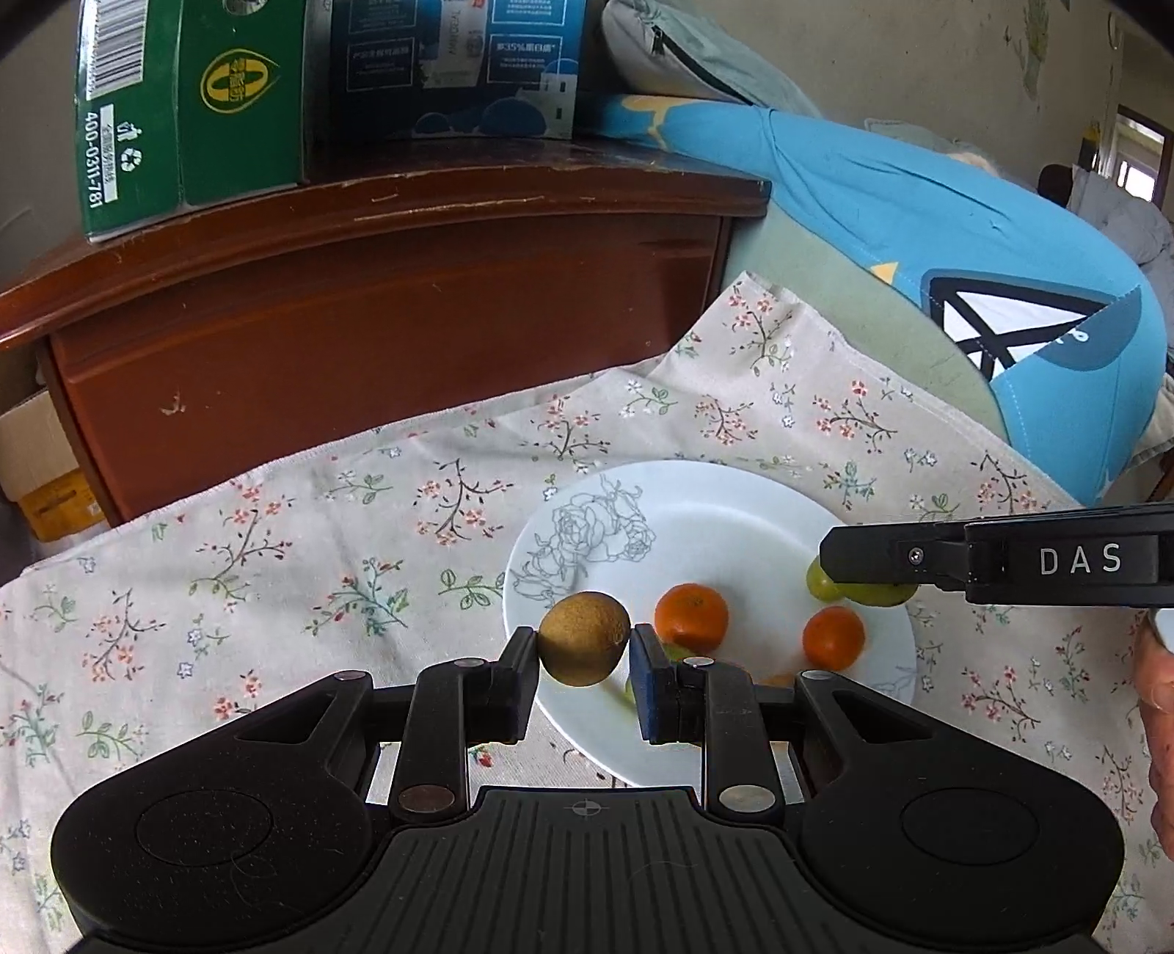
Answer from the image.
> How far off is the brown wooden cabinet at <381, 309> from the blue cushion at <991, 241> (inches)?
13.4 in
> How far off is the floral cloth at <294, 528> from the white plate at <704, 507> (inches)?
8.8 in
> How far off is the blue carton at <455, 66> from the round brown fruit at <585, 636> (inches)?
19.2 in
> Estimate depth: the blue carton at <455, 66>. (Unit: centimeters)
35.6 cm
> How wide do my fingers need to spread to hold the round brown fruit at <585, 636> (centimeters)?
2.4 cm
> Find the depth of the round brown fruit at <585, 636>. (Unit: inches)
5.5 in
